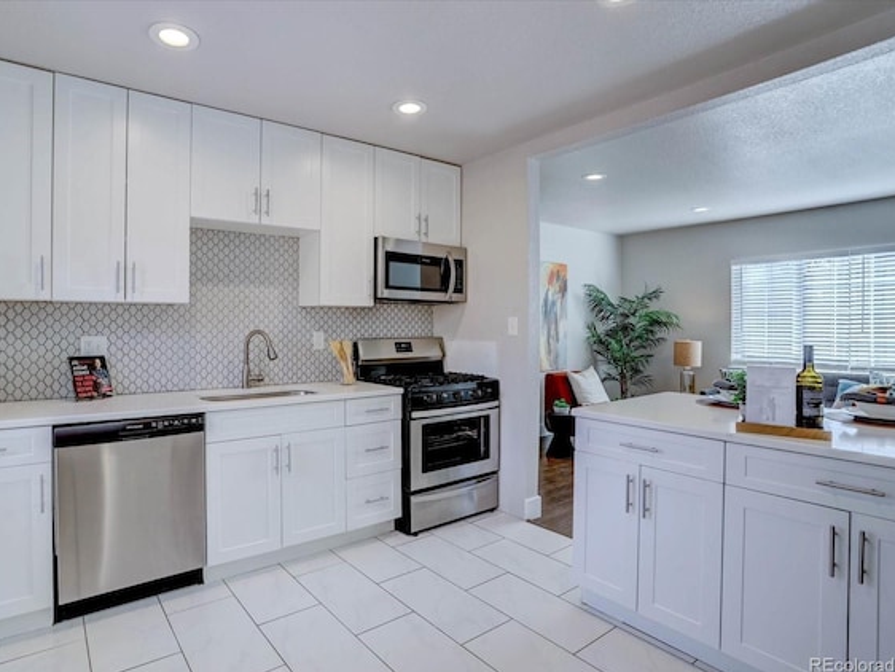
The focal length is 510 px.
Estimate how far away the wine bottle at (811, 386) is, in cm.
187.1
